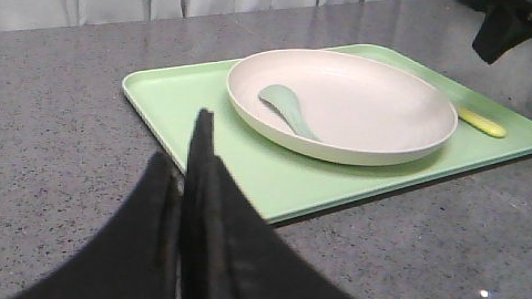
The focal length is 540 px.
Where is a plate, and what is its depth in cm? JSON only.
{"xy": [374, 115], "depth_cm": 56.7}
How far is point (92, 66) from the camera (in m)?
0.65
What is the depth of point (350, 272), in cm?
36.9
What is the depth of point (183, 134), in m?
0.51
